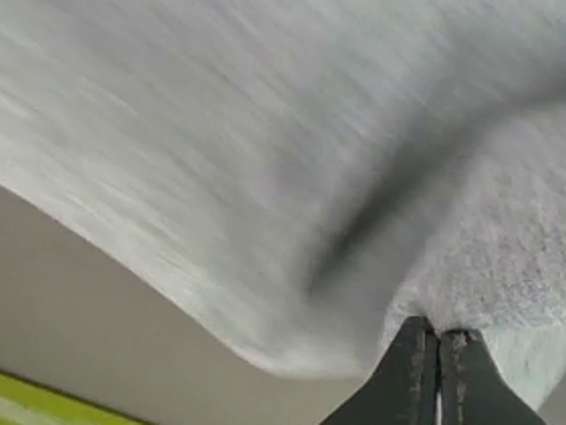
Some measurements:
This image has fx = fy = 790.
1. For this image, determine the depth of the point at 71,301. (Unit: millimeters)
Around 243 millimetres.
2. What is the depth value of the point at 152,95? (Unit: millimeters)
It's 189 millimetres away.
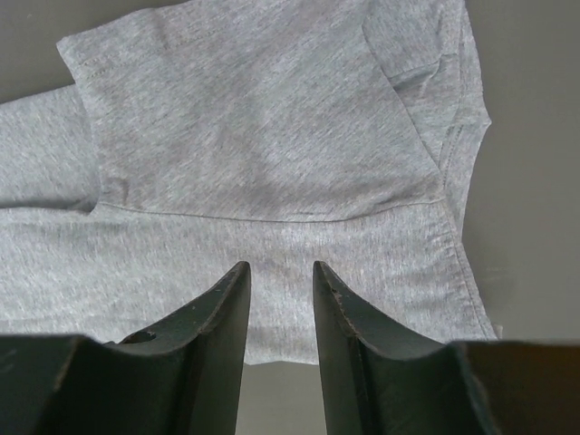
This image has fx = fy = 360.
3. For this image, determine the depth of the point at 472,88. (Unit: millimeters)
Around 211 millimetres.
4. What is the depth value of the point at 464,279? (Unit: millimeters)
It's 246 millimetres away.
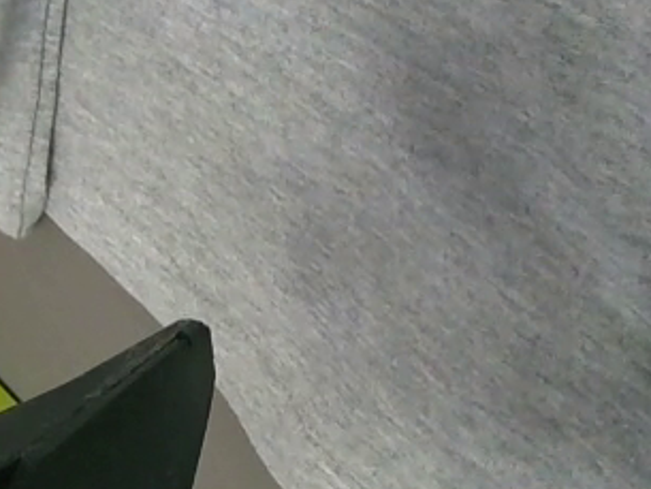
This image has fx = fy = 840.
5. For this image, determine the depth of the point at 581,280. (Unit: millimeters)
Around 148 millimetres.
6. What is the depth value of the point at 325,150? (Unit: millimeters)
It's 175 millimetres away.
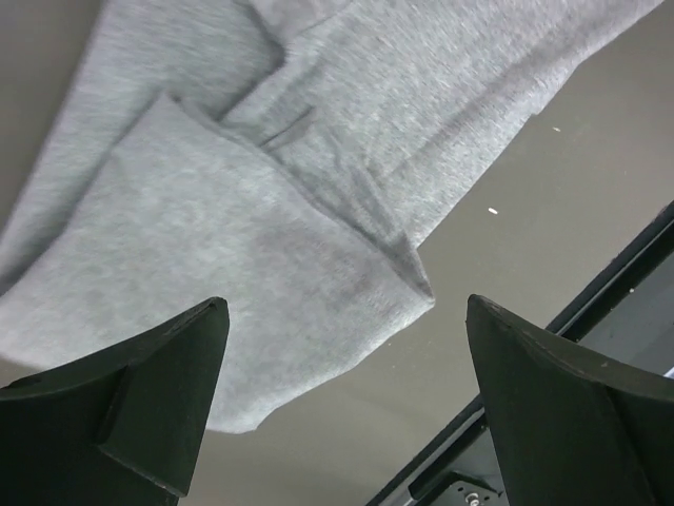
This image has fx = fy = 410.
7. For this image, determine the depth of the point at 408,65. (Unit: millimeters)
Around 210 millimetres.
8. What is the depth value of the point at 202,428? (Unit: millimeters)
It's 126 millimetres away.
